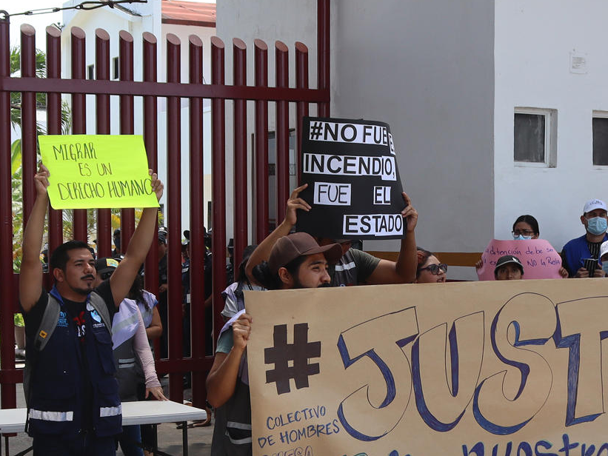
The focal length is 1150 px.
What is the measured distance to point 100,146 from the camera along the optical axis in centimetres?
745

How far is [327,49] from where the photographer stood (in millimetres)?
10682

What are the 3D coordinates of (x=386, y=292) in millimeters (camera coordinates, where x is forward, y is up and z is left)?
(4555, -258, -328)

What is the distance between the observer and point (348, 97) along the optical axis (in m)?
10.9

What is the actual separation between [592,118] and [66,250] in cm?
616

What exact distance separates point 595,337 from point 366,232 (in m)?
2.63

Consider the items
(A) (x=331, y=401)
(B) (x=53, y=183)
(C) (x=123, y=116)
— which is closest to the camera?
(A) (x=331, y=401)

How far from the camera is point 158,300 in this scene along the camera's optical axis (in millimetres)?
10201

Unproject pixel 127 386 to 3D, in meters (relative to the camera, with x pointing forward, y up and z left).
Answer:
(7.18, -1.00, 1.12)

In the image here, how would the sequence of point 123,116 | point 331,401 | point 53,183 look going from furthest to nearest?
point 123,116 > point 53,183 > point 331,401

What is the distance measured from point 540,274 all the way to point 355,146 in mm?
1720

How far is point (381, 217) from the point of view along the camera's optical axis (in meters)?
7.66

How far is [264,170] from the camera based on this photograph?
9.76 metres

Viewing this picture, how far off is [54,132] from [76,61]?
735 mm

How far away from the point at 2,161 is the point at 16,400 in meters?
2.25

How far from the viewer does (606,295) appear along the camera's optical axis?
518 cm

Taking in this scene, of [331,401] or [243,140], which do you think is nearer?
[331,401]

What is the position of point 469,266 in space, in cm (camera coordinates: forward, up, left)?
(962, -32, -138)

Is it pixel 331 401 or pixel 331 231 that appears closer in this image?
pixel 331 401

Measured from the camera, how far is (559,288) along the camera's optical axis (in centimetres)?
508

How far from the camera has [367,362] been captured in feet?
14.7

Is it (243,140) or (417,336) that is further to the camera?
(243,140)

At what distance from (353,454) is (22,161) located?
5.10 metres
